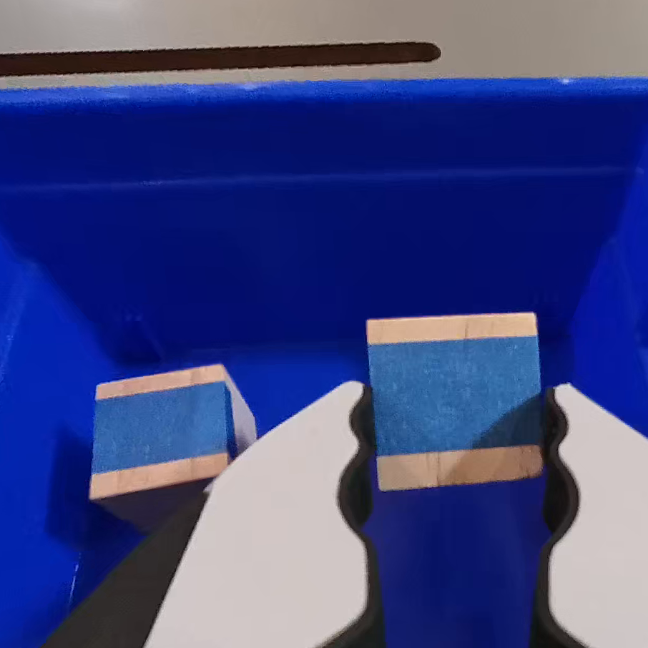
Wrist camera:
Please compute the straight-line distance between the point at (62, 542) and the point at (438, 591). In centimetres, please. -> 12.3 centimetres.
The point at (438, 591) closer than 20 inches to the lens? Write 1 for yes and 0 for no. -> 1
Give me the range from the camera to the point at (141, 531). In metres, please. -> 0.201 metres.
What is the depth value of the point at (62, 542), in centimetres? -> 20.2 centimetres.
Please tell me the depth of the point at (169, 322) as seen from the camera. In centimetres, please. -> 24.0 centimetres.
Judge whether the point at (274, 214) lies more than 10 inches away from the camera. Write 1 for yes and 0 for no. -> 0
